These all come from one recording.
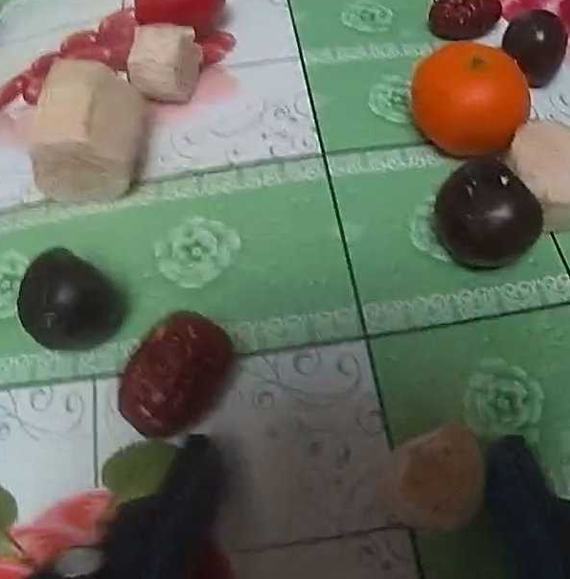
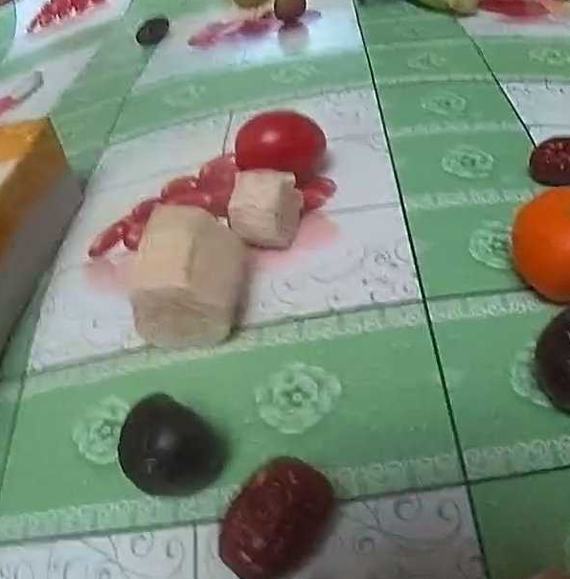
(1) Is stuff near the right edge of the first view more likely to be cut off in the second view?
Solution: yes
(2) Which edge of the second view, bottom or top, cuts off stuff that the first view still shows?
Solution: bottom
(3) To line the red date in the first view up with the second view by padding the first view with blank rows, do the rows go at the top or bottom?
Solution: top
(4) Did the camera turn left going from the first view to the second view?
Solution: yes
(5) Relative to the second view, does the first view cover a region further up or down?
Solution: down
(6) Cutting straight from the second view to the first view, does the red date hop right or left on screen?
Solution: left
